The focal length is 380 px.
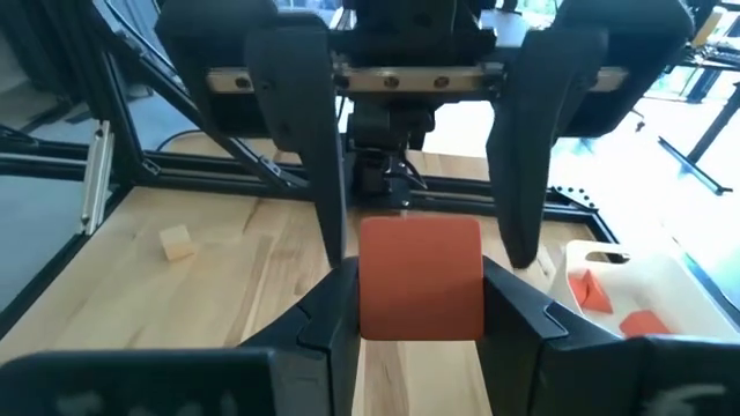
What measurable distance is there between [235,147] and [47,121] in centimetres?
256.2

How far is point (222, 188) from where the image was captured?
0.579 metres

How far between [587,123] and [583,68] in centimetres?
2.8

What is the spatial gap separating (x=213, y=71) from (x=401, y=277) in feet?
0.330

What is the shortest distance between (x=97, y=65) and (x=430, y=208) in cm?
48.6

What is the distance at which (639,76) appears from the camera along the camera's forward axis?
142 millimetres

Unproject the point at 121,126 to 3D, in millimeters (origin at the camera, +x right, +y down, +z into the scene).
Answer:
(-347, -113, 505)

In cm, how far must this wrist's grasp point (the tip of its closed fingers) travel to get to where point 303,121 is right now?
6.7

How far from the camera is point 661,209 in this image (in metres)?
2.387

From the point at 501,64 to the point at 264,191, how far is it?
0.490 m

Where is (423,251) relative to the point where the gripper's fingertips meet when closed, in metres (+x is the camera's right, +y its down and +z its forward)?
(0.001, -0.008, -0.016)

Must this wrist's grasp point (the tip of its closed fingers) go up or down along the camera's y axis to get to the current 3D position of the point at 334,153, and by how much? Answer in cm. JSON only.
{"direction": "up", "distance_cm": 3.9}

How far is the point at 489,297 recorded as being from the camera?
0.280ft

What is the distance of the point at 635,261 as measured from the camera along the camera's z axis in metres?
0.475

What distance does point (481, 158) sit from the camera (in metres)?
0.748

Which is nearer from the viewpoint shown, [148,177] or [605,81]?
[605,81]

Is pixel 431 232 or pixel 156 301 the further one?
pixel 156 301

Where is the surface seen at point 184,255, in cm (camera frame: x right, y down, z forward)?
(-24.5, 5.9, 47.6)

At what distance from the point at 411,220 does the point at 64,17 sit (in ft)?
1.733

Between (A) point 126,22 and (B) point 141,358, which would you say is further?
(A) point 126,22

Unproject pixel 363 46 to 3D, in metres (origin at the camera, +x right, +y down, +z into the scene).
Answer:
(-0.005, -0.061, 0.140)

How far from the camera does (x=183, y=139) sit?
675 millimetres

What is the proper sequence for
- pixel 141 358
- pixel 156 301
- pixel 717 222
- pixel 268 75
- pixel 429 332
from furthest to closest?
pixel 717 222, pixel 156 301, pixel 268 75, pixel 429 332, pixel 141 358

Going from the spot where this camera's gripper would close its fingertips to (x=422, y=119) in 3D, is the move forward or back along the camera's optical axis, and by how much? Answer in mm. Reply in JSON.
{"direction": "forward", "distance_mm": 47}

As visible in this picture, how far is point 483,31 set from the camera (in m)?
0.144

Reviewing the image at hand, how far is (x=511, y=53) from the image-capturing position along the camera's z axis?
0.478 ft

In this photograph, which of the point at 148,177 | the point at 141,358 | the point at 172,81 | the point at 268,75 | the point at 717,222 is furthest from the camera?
the point at 717,222
